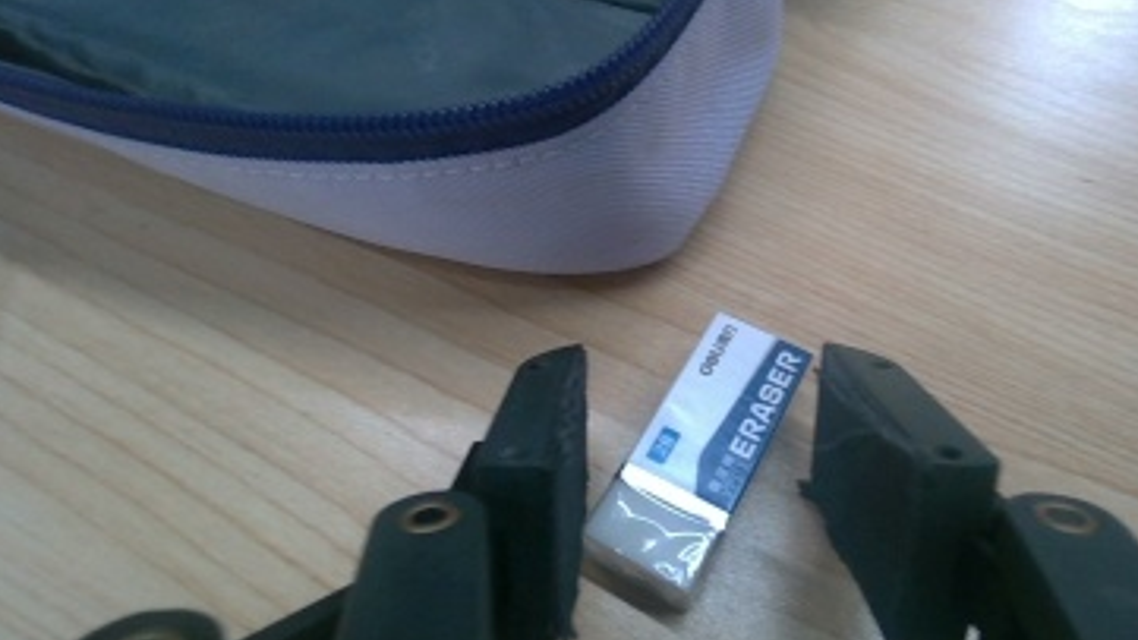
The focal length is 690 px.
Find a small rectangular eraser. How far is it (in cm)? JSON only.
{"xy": [666, 506], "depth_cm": 9.6}
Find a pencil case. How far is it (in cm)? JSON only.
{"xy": [487, 124], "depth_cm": 9.1}
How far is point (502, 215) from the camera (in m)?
0.106
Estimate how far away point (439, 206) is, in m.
0.104
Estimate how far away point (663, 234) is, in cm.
12.2
